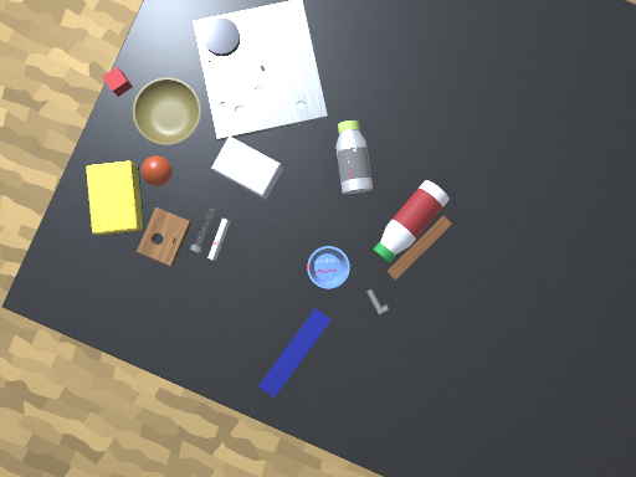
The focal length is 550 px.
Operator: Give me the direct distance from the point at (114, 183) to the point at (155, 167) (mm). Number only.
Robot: 62
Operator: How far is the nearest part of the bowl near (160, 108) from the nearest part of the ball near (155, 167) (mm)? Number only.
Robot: 17
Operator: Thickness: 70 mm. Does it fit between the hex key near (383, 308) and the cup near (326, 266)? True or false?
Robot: False.
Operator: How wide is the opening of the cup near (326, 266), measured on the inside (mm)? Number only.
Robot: 50
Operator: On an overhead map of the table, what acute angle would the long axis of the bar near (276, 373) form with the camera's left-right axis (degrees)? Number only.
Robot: 54
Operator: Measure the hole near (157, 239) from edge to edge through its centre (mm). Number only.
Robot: 17
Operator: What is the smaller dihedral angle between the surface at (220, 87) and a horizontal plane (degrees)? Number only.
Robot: 0
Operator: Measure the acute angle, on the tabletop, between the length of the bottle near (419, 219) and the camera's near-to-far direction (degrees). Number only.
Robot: 39
